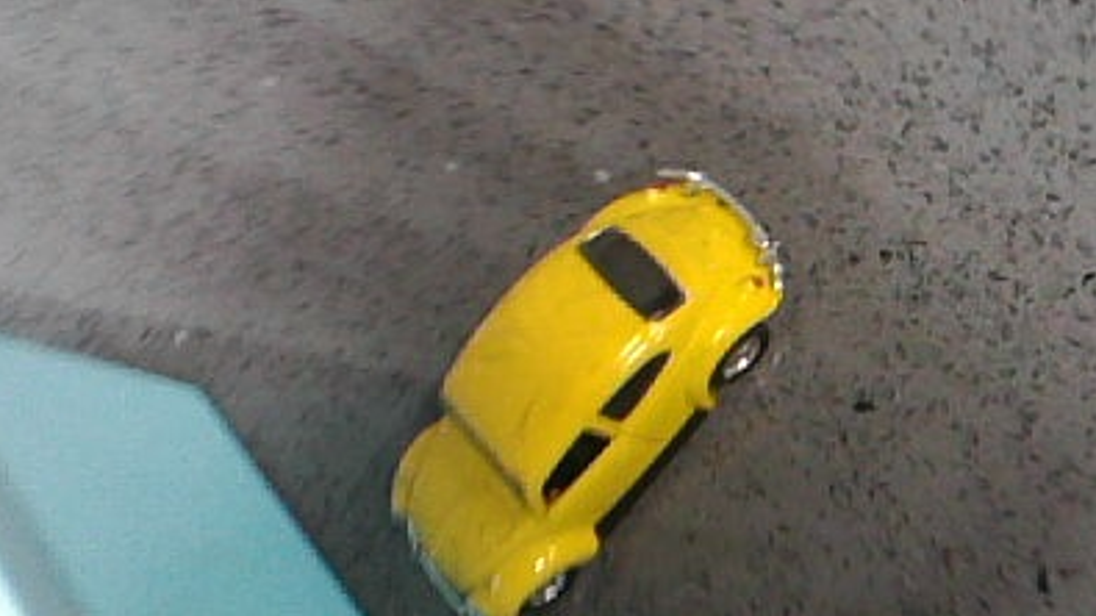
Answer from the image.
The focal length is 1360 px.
Please work out how wide the yellow beetle is.
(A) 7.6 cm
(B) 3.0 cm
(C) 4.8 cm
(D) 12.2 cm
Answer: (C)
Longest visible extent of the yellow beetle?
(A) 5.3 cm
(B) 22.4 cm
(C) 10.9 cm
Answer: (C)
